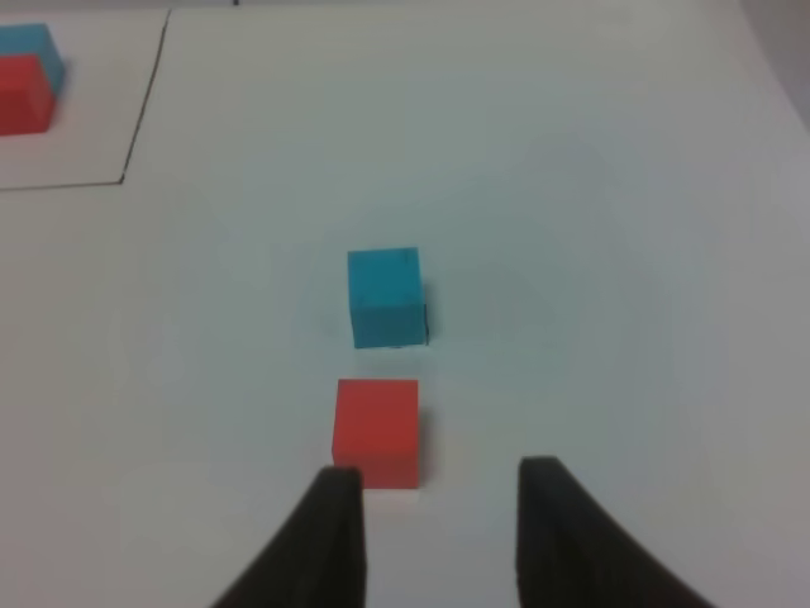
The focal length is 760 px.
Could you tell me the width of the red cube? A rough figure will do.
41 mm
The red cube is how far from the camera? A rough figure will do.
366 mm
